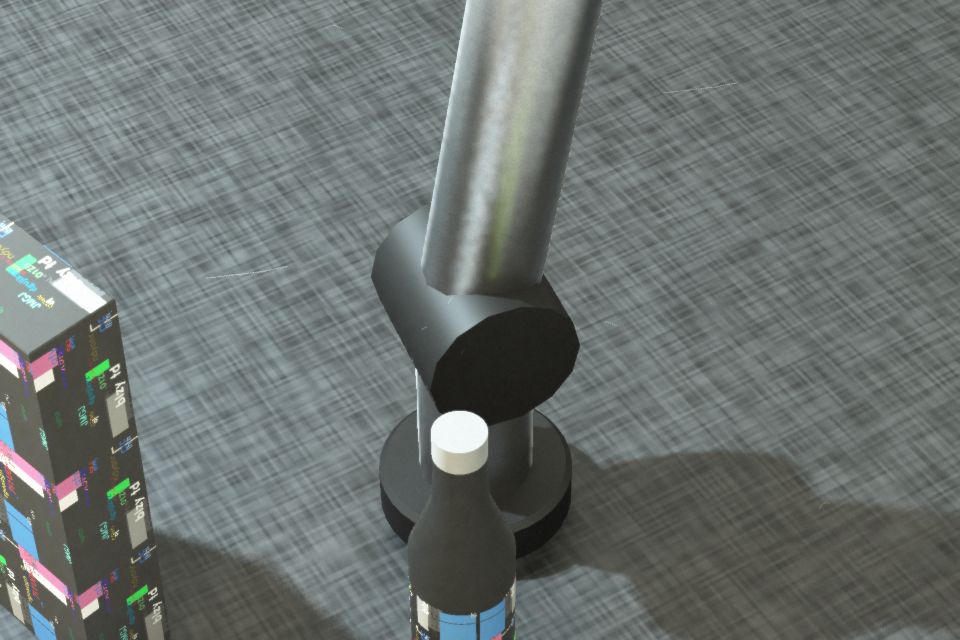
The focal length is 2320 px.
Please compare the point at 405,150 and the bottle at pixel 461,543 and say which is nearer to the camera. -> bottle at pixel 461,543
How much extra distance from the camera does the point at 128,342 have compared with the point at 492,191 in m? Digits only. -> 0.32
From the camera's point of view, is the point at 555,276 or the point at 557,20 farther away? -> point at 555,276
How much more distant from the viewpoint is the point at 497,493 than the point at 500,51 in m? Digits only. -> 0.23
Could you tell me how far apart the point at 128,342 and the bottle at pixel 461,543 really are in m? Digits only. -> 0.42
